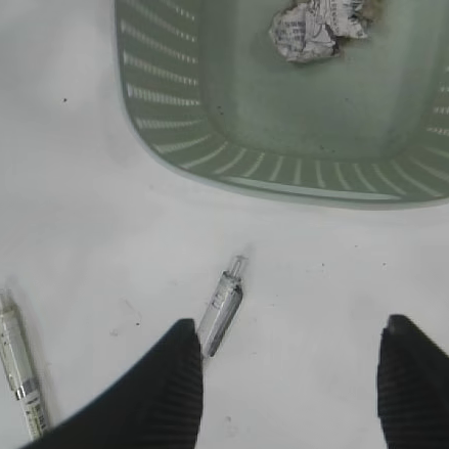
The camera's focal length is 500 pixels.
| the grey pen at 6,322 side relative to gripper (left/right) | left |
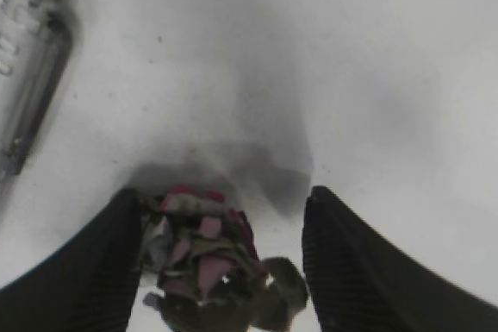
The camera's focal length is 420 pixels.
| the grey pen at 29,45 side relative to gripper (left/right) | left |
